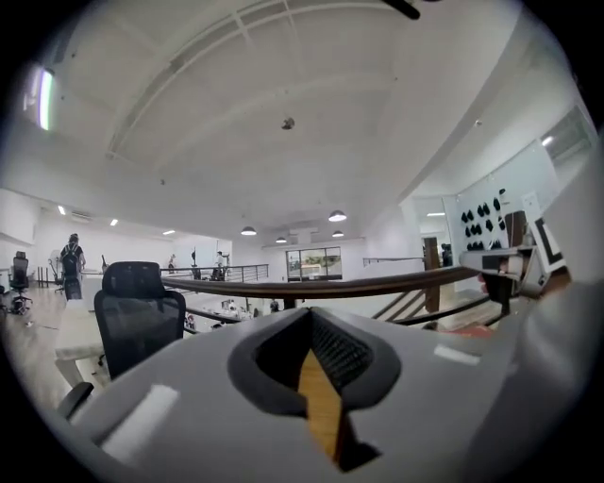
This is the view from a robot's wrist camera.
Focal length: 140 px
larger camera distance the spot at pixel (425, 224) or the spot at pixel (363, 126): The spot at pixel (425, 224).
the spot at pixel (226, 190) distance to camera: 3.5 m.
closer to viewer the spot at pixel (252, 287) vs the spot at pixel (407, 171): The spot at pixel (252, 287).
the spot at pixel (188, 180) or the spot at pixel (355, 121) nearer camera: The spot at pixel (355, 121).
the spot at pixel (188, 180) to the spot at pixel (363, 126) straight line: 4.1 m.
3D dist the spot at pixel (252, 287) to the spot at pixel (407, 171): 2.7 m.
